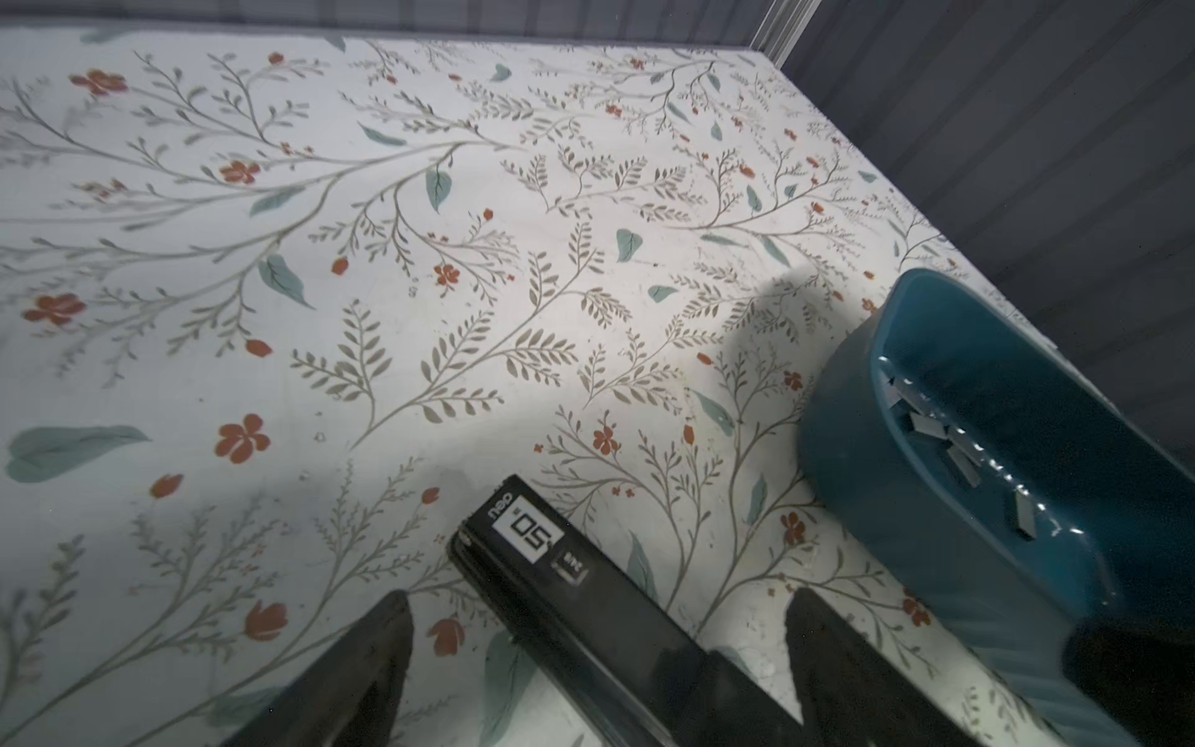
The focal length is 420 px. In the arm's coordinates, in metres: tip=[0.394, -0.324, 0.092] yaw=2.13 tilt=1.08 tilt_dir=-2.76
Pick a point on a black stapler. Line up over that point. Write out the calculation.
Black stapler: pixel (581, 601)
Where the gripper would land: (555, 630)
Offset right in the image ≈ 0.006 m
Offset up in the image ≈ 0.007 m
Image right, in the arm's axes = (cos(yaw), sin(yaw)) = (cos(2.13), sin(2.13)) = (-0.531, 0.848)
Image up, in the arm's axes = (-sin(yaw), cos(yaw)) = (-0.848, -0.531)
Move = offset right × image right + offset up × image up = 0.006 × (-0.531, 0.848) + 0.007 × (-0.848, -0.531) = (-0.009, 0.001) m
Target = tip + move = (0.394, -0.324) + (-0.009, 0.001) = (0.385, -0.323) m
Distance to move = √((-0.009)² + 0.001²) = 0.009 m
Already lined up (within 0.02 m)? 0.009 < 0.02, so yes
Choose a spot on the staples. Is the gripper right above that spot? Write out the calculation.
Staples: pixel (966, 471)
Where the gripper would land: (555, 630)
Offset right in the image ≈ 0.266 m
Offset up in the image ≈ 0.085 m
Image right, in the arm's axes = (cos(yaw), sin(yaw)) = (cos(2.13), sin(2.13)) = (-0.531, 0.848)
Image up, in the arm's axes = (-sin(yaw), cos(yaw)) = (-0.848, -0.531)
Move = offset right × image right + offset up × image up = 0.266 × (-0.531, 0.848) + 0.085 × (-0.848, -0.531) = (-0.213, 0.180) m
Target = tip + move = (0.394, -0.324) + (-0.213, 0.180) = (0.181, -0.144) m
Distance to move = √((-0.213)² + 0.180²) = 0.279 m
Lined up (within 0.02 m)? 0.279 ≥ 0.02, so no
